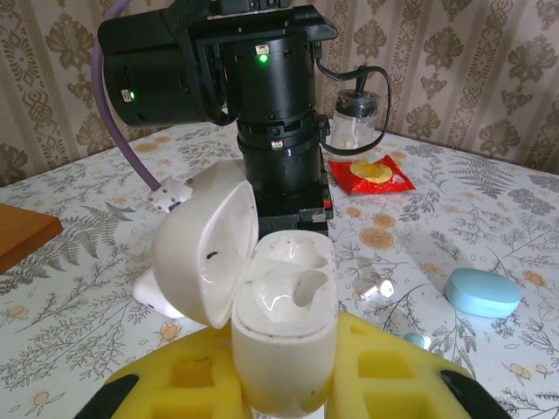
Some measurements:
Give me the depth of the surface at <22, 294>.
Answer: About 30.0 cm
From the camera, how far is the surface at <55, 391>?
Answer: About 23.2 cm
I'm wondering how far the surface at <104, 134> is from the surface at <22, 294>.
Answer: About 33.6 cm
I'm wondering how far the surface at <244, 245> is from the surface at <277, 141>.
Answer: About 14.9 cm
Along the viewing direction, how far away is the surface at <244, 245>?
Answer: About 8.2 cm
Out of the surface at <104, 134> and the surface at <114, 27>, which is closer in?
Answer: The surface at <114, 27>
